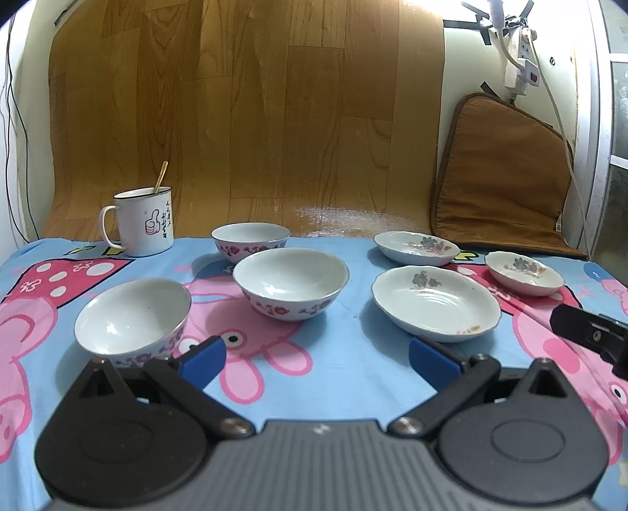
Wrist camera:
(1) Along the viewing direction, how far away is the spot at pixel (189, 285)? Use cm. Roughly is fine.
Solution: 28
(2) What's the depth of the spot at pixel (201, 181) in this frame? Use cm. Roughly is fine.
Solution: 45
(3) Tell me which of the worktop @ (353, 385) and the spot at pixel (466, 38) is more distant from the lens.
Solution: spot at pixel (466, 38)
